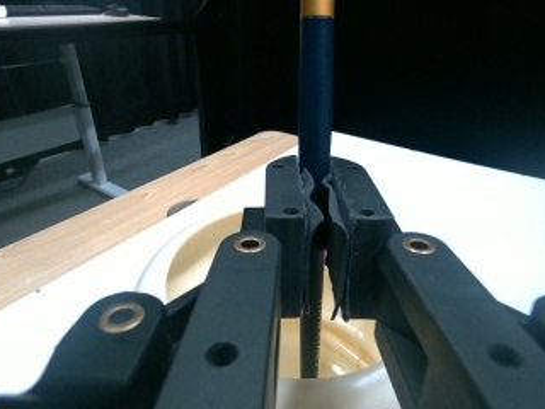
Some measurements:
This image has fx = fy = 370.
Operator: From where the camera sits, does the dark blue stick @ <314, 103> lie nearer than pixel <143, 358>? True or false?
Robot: False.
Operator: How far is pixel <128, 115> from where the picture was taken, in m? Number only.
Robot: 2.253
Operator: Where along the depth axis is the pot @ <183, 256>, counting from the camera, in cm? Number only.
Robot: 12.5
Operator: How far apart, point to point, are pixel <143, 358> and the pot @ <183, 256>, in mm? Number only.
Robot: 72
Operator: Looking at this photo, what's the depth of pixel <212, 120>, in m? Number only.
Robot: 1.440
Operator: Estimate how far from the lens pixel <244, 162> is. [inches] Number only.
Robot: 18.7
